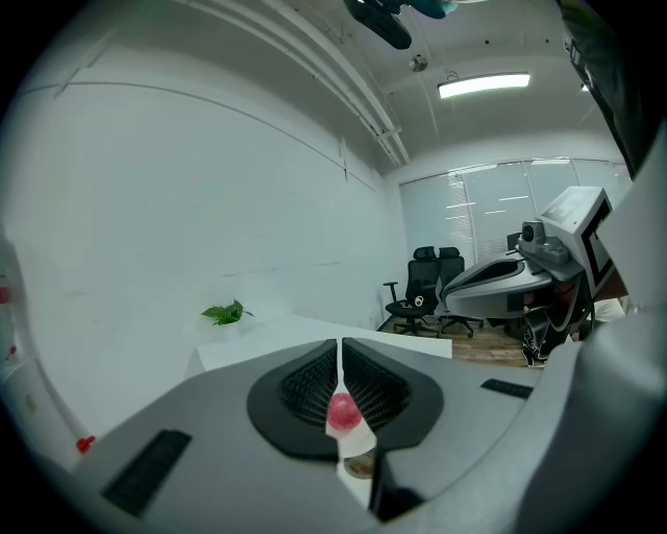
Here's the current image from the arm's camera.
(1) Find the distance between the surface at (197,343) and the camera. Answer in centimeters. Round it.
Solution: approx. 55cm
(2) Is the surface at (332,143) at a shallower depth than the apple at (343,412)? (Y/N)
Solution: N
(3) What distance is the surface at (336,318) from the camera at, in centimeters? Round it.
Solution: approx. 136cm
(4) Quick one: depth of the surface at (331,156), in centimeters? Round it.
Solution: approx. 139cm
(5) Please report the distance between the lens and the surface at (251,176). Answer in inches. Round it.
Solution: approx. 31in
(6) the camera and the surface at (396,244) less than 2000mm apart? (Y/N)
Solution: N
